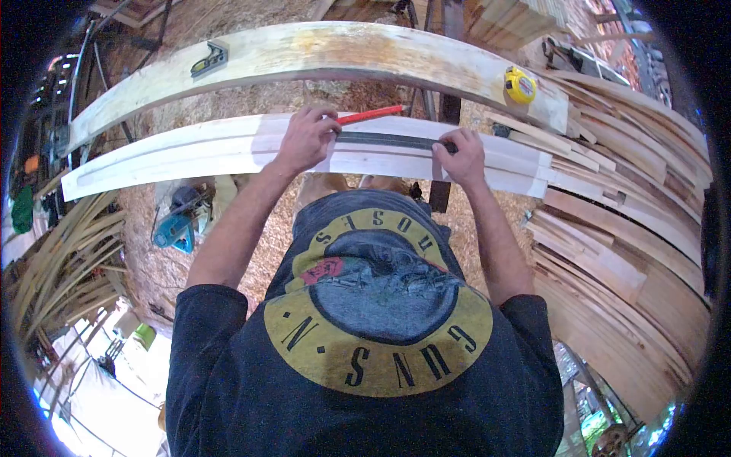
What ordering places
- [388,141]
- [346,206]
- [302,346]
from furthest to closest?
1. [388,141]
2. [346,206]
3. [302,346]

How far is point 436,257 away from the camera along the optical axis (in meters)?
0.27

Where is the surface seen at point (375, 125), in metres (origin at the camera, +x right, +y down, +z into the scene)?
(0.031, -0.240, 0.446)

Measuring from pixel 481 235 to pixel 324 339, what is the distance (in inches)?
14.44

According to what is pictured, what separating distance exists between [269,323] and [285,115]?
41.7 cm

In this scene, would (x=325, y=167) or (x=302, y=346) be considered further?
(x=325, y=167)

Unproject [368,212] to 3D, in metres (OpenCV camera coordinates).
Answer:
(0.010, -0.035, 0.295)

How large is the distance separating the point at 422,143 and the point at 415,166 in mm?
54

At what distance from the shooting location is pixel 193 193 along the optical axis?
2.191 ft

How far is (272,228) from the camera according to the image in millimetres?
1393

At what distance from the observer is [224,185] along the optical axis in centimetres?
67.9

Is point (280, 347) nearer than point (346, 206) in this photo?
Yes

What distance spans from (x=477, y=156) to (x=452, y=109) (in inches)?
6.14

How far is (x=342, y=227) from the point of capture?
0.918 ft

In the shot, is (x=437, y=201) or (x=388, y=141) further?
(x=437, y=201)

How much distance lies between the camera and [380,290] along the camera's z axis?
228 millimetres

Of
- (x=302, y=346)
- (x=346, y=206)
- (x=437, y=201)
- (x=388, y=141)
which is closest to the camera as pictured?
(x=302, y=346)

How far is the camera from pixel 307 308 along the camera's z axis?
18.7 centimetres

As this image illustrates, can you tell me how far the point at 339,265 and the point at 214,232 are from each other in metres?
0.20

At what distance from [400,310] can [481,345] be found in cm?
8.4

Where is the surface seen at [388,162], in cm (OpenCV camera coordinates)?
(5.9, -17.1, 48.8)

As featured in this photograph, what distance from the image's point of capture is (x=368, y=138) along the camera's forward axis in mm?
452

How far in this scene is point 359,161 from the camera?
485 mm
